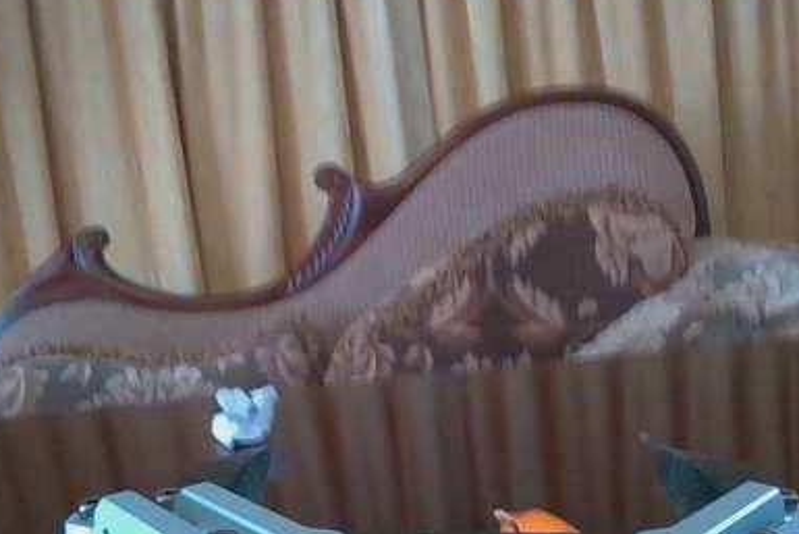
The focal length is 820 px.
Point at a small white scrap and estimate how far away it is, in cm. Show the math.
Position in the image: (241, 420)
Opposite edges: (212, 419), (272, 416)
Size in the image = √((272 − 212)² + (419 − 416)²) = 60 px
Physical size ≈ 4.1 cm
Distance = focal length × physical size ÷ size in the image = 820 × 4.1 ÷ 60 = 56.0 cm
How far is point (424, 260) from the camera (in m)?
1.727
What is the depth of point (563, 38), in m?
2.287
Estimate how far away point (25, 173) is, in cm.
232.0
